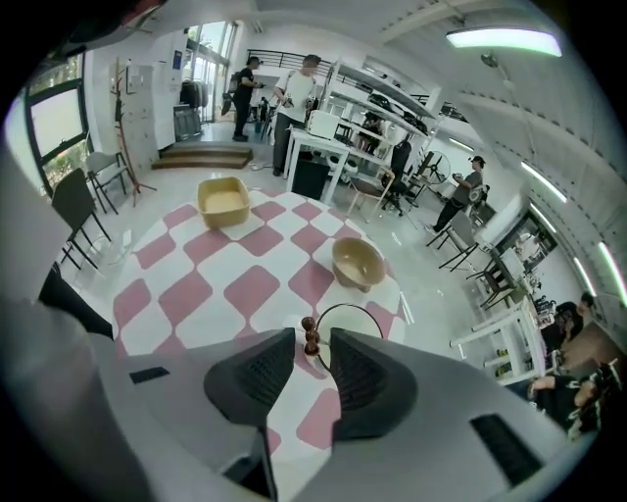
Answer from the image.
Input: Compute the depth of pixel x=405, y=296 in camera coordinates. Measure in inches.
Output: 52.6 inches
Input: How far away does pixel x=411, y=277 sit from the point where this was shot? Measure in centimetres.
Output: 152.8 centimetres
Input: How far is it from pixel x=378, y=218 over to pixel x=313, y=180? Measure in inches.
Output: 45.9 inches
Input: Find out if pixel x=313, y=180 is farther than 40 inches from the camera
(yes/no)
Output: yes
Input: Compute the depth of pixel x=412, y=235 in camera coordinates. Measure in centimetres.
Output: 218.5 centimetres
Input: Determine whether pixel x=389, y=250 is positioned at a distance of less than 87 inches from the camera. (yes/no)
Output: yes
